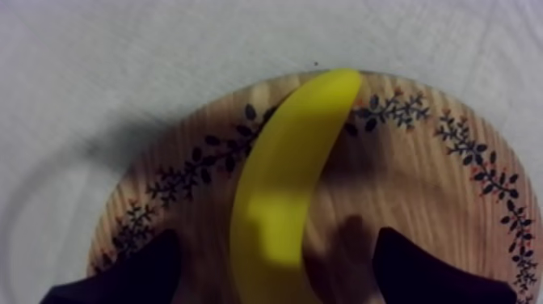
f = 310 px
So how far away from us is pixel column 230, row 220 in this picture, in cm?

Roughly 16.4 cm.

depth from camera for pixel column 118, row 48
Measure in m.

Pixel column 118, row 48 sits about 0.171 m away.

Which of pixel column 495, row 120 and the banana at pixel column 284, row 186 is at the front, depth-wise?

Pretty sure it's the banana at pixel column 284, row 186.

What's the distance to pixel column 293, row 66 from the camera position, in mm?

Approximately 170 mm.

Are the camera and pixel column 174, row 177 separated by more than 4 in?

yes

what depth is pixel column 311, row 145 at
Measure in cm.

About 14.5 cm.

